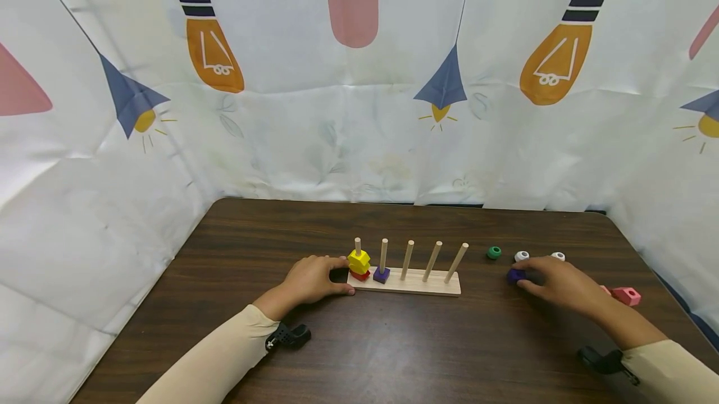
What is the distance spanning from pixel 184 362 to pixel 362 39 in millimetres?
576

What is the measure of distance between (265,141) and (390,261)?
1.252 feet

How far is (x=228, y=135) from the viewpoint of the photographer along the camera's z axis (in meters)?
0.548

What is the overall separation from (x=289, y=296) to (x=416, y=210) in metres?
0.388

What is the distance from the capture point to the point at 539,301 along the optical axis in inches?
19.53

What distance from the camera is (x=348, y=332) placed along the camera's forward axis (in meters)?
0.450

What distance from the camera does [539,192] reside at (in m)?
0.616

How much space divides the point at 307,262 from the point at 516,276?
397 millimetres

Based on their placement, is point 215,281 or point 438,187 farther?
point 438,187

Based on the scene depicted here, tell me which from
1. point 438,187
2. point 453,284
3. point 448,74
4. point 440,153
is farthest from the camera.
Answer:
point 438,187

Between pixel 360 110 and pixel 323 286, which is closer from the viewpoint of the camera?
pixel 323 286

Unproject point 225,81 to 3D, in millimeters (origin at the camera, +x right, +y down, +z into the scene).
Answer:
(-254, -236, 459)

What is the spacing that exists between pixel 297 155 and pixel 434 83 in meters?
0.322

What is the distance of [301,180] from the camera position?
640mm

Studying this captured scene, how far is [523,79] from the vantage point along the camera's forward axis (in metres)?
0.435

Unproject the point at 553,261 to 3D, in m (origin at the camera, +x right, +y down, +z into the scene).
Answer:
(0.319, 0.114, 0.453)

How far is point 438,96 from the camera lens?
0.446 m

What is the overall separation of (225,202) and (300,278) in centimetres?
39.7

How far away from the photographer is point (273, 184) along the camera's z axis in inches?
25.37

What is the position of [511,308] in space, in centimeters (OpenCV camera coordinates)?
(26.4, 22.0, 48.6)

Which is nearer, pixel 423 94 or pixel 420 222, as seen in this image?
pixel 423 94

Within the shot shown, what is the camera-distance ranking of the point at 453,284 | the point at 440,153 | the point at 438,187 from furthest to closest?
the point at 438,187, the point at 440,153, the point at 453,284

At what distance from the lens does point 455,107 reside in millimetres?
501
